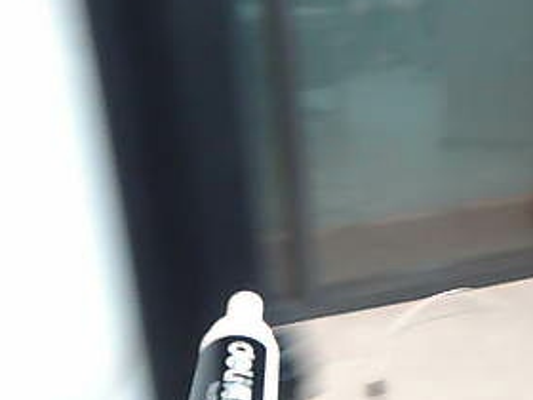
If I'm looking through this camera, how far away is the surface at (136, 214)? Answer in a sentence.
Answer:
The surface at (136, 214) appears at a camera distance of 209 mm.
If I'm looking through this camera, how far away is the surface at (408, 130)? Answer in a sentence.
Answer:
The surface at (408, 130) appears at a camera distance of 2463 mm.
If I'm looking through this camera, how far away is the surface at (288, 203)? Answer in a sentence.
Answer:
The surface at (288, 203) appears at a camera distance of 2409 mm.
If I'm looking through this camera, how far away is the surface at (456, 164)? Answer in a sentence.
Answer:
The surface at (456, 164) appears at a camera distance of 2542 mm.
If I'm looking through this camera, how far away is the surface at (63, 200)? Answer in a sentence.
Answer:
The surface at (63, 200) appears at a camera distance of 206 mm.
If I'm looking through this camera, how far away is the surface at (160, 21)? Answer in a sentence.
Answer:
The surface at (160, 21) appears at a camera distance of 191 mm.
